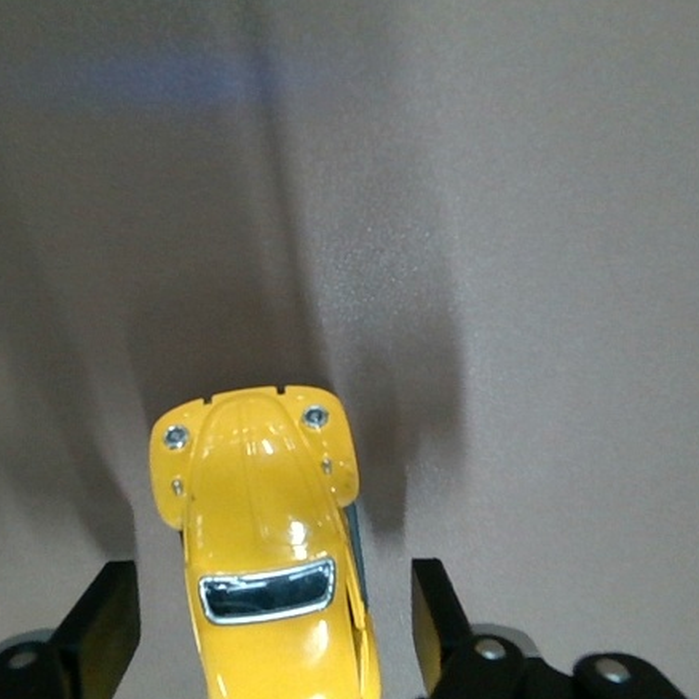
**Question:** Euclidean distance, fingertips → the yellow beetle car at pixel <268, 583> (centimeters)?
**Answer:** 2.7

